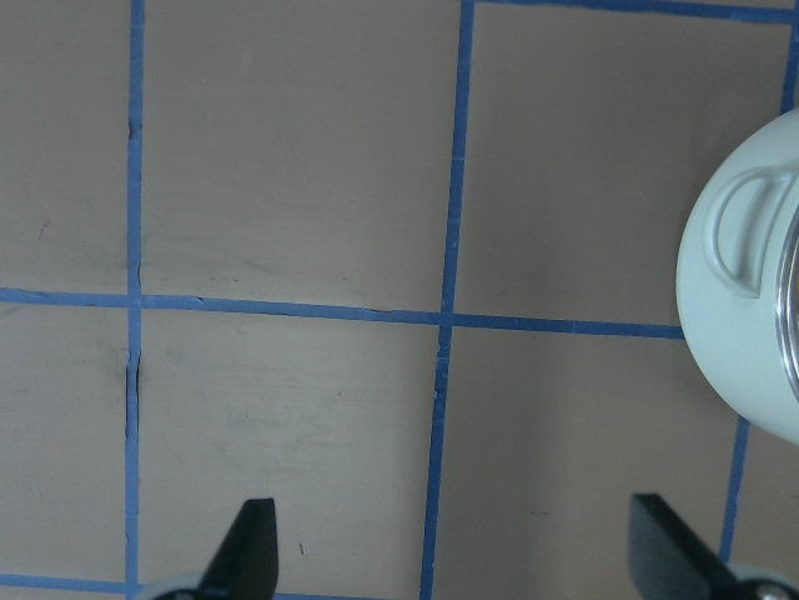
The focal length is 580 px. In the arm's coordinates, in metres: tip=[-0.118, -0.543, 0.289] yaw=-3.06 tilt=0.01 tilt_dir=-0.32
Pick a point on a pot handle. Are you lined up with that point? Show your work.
Pot handle: at (778, 178)
Going straight down, the gripper lands at: (422, 337)
Offset right in the picture ≈ 0.202 m
Offset up in the picture ≈ 0.109 m
Picture right, in the arm's axes = (cos(yaw), sin(yaw)) = (cos(-3.06), sin(-3.06)) = (-0.997, -0.082)
Picture up, in the arm's axes = (-sin(yaw), cos(yaw)) = (0.082, -0.997)
Move = offset right × picture right + offset up × picture up = 0.202 × (-0.997, -0.082) + 0.109 × (0.082, -0.997) = (-0.192, -0.125) m
Target = tip + move = (-0.118, -0.543) + (-0.192, -0.125) = (-0.310, -0.668) m
Distance to move = √((-0.192)² + (-0.125)²) = 0.229 m
Lined up (within 0.02 m)? 0.229 ≥ 0.02, so no
